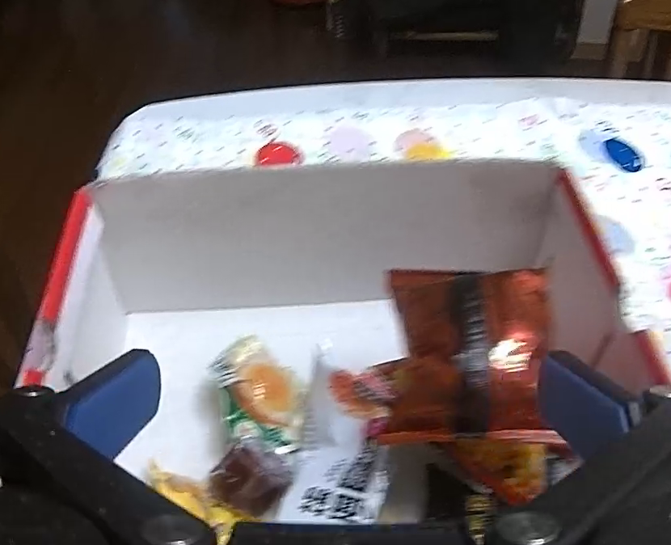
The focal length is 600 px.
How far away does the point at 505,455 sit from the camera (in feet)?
0.841

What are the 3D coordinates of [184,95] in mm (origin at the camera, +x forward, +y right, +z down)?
(1904, -505, -579)

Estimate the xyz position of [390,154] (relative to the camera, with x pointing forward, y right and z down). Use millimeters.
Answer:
(503, 46, -100)

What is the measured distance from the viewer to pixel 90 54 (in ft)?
7.017

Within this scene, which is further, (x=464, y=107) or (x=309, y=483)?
(x=464, y=107)

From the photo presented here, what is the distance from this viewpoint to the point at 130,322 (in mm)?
377

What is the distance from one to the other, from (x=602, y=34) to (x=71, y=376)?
235.3cm

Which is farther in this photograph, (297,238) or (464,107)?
(464,107)

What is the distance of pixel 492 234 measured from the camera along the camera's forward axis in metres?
0.357

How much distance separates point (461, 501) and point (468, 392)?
2.99 inches

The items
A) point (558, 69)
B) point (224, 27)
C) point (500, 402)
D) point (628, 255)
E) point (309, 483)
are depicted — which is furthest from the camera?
point (224, 27)

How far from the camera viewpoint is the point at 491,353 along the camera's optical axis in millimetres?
232

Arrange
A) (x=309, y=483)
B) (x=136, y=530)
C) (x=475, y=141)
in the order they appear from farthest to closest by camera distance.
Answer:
(x=475, y=141)
(x=309, y=483)
(x=136, y=530)

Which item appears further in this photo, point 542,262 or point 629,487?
point 542,262

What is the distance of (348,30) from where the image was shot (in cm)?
210.5

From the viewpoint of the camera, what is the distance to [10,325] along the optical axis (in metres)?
0.618

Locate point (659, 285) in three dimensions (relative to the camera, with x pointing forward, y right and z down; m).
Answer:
(0.400, 0.238, 0.013)

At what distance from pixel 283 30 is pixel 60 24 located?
1061 millimetres

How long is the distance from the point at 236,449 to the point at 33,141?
5.919 ft

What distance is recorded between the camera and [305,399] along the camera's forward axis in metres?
0.313

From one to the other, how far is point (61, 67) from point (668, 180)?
2.212 meters

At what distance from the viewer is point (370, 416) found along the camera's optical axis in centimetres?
28.3

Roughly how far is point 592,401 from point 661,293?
1.119 feet
